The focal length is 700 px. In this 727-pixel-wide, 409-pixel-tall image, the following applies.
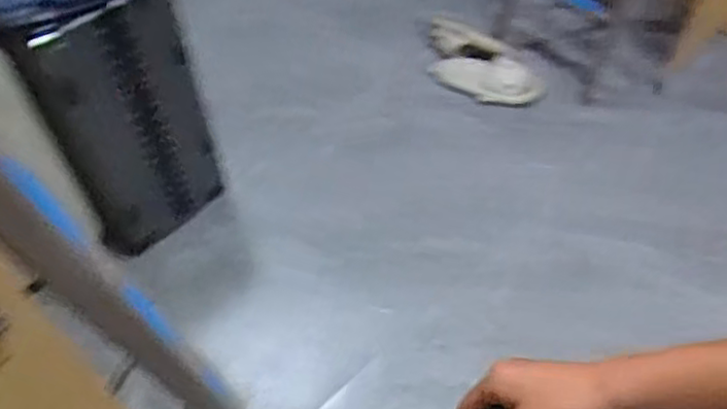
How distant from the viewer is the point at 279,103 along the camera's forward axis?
68.61 inches

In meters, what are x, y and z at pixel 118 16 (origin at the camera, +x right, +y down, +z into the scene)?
(-0.393, -0.303, 1.165)

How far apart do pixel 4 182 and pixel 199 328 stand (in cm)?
101.9

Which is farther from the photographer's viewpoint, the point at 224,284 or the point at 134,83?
the point at 224,284

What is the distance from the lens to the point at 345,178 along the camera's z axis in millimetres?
1653

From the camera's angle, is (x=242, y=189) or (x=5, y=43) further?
(x=242, y=189)

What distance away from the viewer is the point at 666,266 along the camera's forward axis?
4.838ft

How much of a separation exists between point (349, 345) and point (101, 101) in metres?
0.664

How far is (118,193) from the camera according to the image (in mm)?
1420

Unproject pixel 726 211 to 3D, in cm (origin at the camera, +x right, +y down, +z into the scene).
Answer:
(83.6, 1.7, 155.6)

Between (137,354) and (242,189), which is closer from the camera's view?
(137,354)

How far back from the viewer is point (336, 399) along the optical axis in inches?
53.68

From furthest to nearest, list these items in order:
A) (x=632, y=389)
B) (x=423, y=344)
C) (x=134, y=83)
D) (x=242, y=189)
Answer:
(x=242, y=189)
(x=423, y=344)
(x=134, y=83)
(x=632, y=389)

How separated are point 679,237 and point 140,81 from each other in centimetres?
115.6

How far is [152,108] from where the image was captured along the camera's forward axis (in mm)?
1310

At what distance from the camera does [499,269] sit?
1.504m

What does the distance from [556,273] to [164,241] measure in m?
0.836

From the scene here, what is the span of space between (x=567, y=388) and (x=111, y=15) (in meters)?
0.966

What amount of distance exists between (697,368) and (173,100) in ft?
3.596

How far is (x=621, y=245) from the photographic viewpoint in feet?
4.960

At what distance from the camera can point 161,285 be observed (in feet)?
4.883

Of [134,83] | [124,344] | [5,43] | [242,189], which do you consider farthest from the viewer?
[242,189]

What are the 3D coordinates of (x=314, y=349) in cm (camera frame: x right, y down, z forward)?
(-9.8, 29.9, 145.8)
